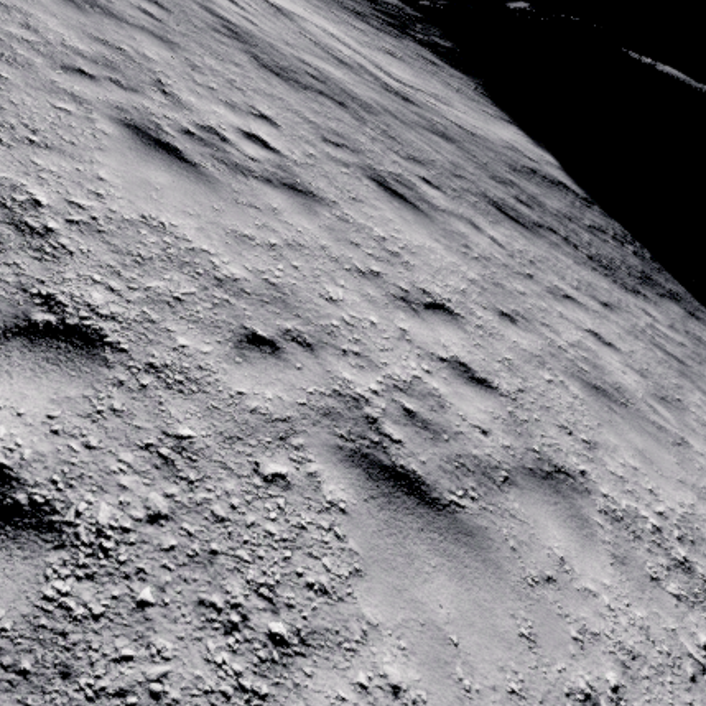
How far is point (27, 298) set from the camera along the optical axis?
295 cm

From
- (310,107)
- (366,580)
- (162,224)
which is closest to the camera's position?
(366,580)

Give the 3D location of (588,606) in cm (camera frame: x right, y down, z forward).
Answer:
(156, 168, 391)

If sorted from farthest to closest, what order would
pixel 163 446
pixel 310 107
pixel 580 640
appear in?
1. pixel 310 107
2. pixel 580 640
3. pixel 163 446

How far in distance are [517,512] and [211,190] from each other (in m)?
3.98

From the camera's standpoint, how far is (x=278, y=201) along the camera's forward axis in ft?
19.0

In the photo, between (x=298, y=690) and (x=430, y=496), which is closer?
(x=298, y=690)

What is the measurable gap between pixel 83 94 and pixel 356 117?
6.83 metres

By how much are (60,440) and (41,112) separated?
3.51m

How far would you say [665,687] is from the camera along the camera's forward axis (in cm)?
380

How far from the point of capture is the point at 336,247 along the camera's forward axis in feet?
18.9

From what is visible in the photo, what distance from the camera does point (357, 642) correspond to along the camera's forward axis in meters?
2.74

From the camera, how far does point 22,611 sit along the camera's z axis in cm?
200

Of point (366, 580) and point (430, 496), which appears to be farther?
point (430, 496)

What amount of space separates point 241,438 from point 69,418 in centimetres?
96

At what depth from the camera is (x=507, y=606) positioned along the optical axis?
11.4 ft

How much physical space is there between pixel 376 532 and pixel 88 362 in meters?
1.95

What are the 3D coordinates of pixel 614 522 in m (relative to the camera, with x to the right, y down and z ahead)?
(2.19, 1.40, 4.87)

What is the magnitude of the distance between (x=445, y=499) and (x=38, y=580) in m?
2.56

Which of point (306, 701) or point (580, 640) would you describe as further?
point (580, 640)

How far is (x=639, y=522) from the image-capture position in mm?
5106

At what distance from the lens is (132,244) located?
3829mm

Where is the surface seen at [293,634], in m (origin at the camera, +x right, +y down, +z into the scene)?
(-0.29, 1.29, 2.57)
